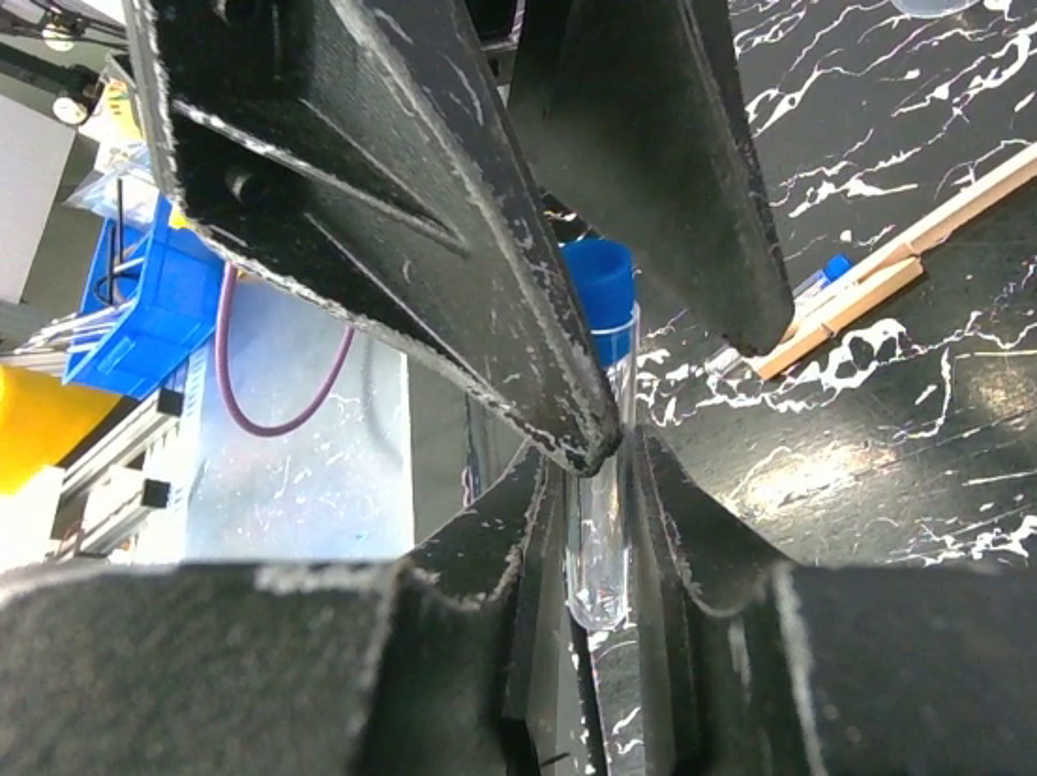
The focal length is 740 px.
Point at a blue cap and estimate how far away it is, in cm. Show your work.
Position in the image: (597, 263)
Edge pixels: (591, 238), (630, 349)
Span in the image = √((630 − 591)² + (349 − 238)²) = 118 px
Physical span ≈ 1.8 cm
Depth = focal length × physical span ÷ span in the image = 740 × 1.8 ÷ 118 = 11.3 cm
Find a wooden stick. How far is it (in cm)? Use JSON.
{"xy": [856, 295], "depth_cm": 33.2}
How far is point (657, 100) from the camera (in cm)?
12.4
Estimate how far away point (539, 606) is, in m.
0.08
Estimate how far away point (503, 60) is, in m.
0.16
